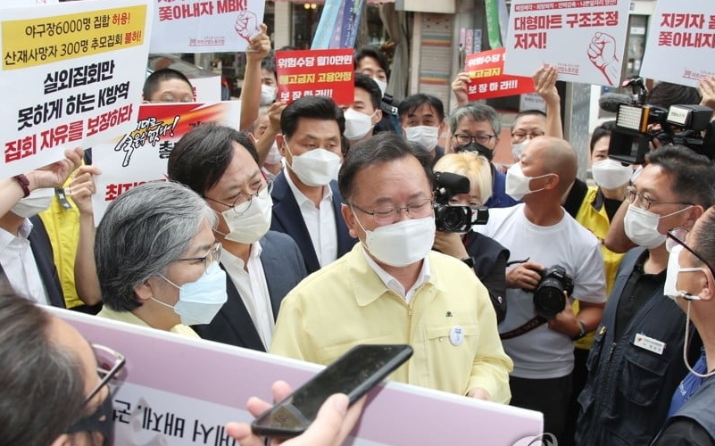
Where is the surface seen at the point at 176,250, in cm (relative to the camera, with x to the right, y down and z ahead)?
(-56, 8, 216)

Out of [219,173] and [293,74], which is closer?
[219,173]

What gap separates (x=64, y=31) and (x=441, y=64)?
15.8 metres

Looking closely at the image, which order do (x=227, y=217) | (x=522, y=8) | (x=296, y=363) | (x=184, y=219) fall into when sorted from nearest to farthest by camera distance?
(x=296, y=363), (x=184, y=219), (x=227, y=217), (x=522, y=8)

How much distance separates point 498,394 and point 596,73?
278 cm

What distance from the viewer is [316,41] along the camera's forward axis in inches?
274

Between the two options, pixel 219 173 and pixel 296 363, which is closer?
pixel 296 363

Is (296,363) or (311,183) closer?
(296,363)

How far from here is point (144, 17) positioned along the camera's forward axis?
9.63ft

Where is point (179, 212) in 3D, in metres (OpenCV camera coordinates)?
(-0.56, -0.03, 2.21)

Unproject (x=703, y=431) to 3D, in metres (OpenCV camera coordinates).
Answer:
(0.78, 0.47, 1.55)

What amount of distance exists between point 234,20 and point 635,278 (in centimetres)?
336

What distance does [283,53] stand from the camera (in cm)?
475

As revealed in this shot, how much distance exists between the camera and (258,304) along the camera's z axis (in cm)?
266

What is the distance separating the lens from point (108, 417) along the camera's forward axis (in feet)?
4.57

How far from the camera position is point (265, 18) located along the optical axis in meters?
20.7

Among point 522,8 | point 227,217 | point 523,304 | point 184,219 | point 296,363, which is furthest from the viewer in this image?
point 522,8

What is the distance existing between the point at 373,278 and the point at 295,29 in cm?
1879

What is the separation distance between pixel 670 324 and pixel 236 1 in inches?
145

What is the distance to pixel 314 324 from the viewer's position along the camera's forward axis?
6.83ft

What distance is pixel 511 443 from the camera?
3.94 feet

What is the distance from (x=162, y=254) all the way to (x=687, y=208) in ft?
6.82

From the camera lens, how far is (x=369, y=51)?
655 cm
